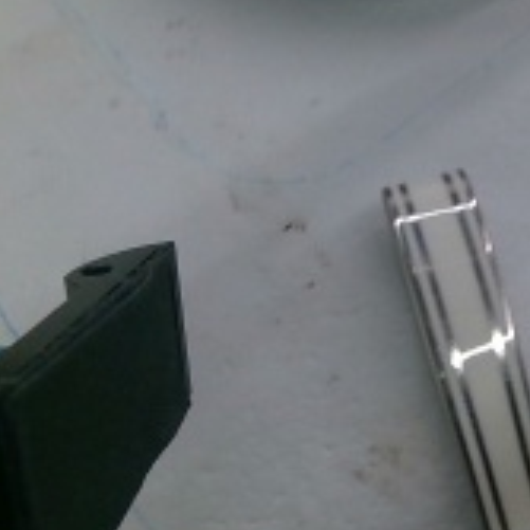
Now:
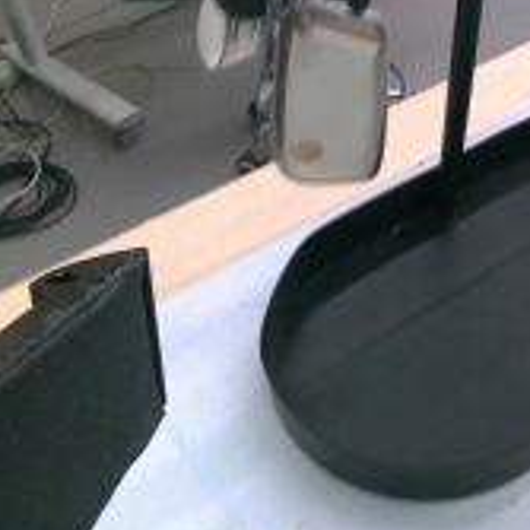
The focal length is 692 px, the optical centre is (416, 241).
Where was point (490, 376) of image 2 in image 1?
out of view
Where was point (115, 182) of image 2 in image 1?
out of view
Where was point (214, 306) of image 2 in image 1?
out of view
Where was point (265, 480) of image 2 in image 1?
out of view
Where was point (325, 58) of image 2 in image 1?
out of view
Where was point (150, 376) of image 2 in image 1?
on the gripper
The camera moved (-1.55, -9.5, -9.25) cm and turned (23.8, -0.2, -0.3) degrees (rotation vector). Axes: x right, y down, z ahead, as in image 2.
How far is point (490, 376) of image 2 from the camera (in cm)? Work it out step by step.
Match in image 1: out of view, so can't triangulate
Depth by eye ≈ 32.7 cm
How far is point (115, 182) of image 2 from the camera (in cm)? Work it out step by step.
Match in image 1: out of view, so can't triangulate
Depth by eye ≈ 140.1 cm
